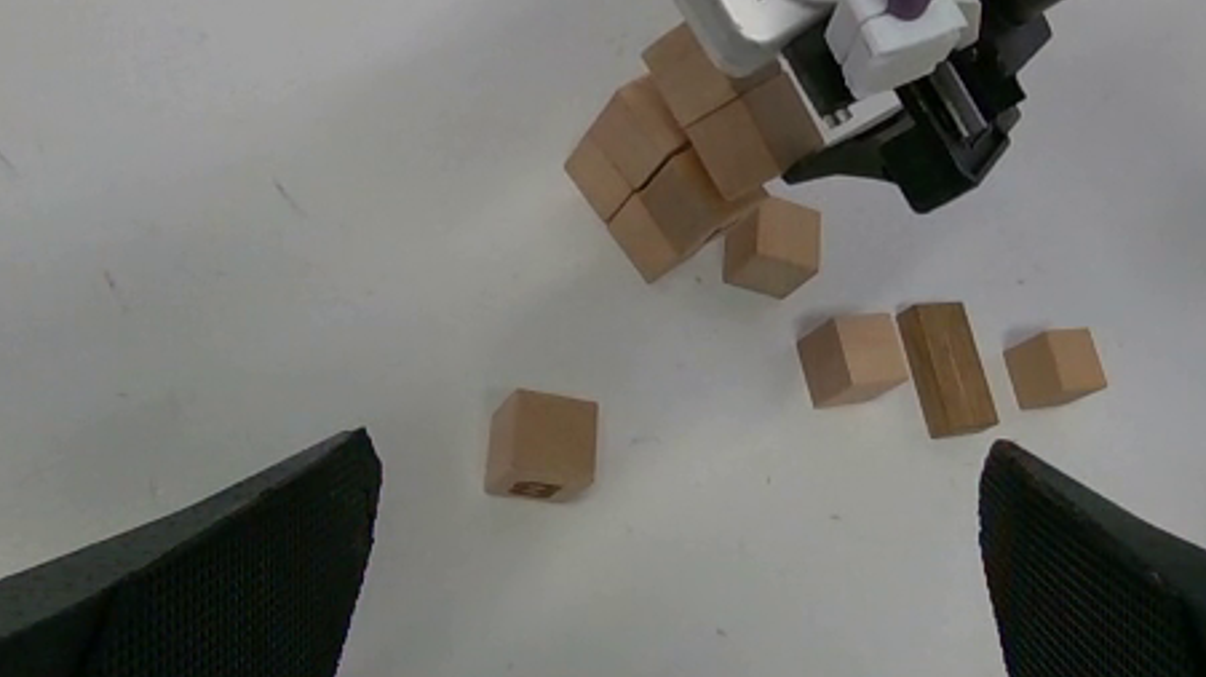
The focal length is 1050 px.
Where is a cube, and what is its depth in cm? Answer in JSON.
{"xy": [541, 458], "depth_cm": 34.8}
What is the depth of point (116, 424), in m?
0.319
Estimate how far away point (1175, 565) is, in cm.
9.7
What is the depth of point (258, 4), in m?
0.391
